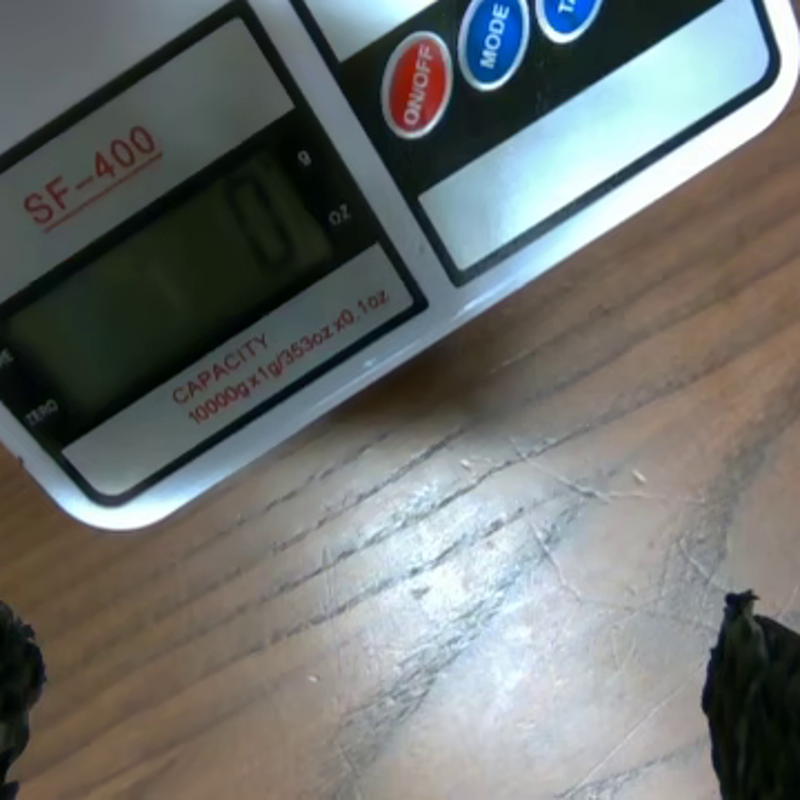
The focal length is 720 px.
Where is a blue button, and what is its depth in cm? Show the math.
Position in the image: (494, 41)
Opposite edges: (458, 45), (525, 45)
Size in the image = 525 − 458 = 67 px
True size ≈ 1.1 cm
Distance from the camera = focal length × true size / size in the image = 720 × 1.1 / 67 = 11.8 cm
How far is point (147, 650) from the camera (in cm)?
15.1
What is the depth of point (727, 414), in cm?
15.3
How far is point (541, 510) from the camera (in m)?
0.15
